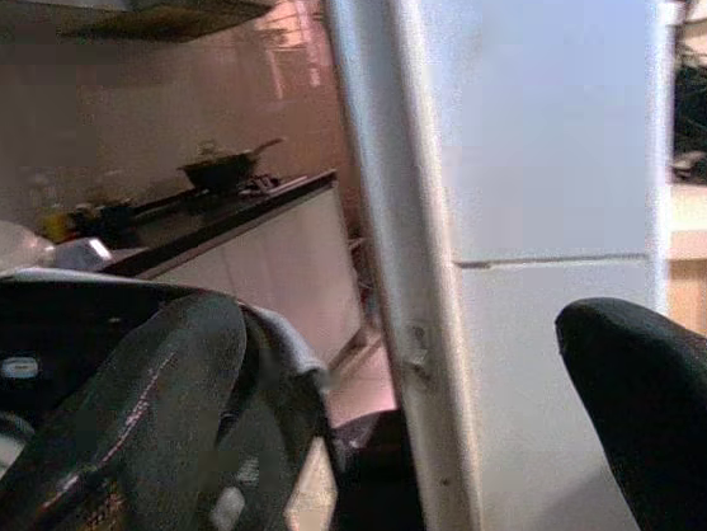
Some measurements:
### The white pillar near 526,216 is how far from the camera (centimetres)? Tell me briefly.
30.9 cm or so.

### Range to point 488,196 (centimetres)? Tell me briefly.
It's 31.2 cm away.

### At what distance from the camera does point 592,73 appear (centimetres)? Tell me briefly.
27.4 cm from the camera.

